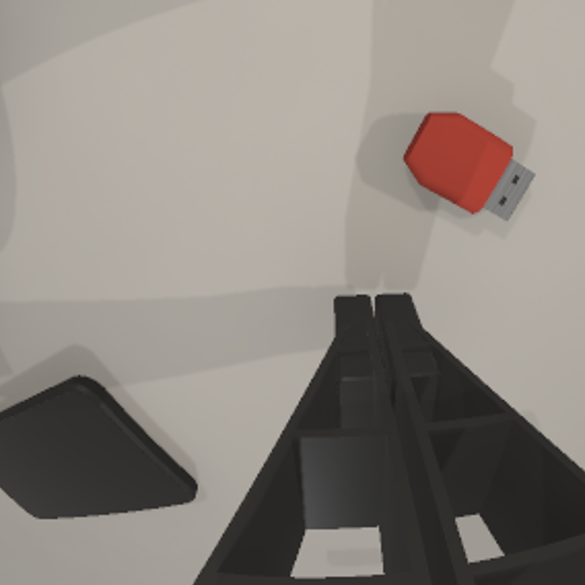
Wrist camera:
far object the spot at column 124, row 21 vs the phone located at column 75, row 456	phone located at column 75, row 456
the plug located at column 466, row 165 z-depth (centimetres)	8.6
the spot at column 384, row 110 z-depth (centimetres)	9.1
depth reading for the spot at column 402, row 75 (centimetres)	8.6
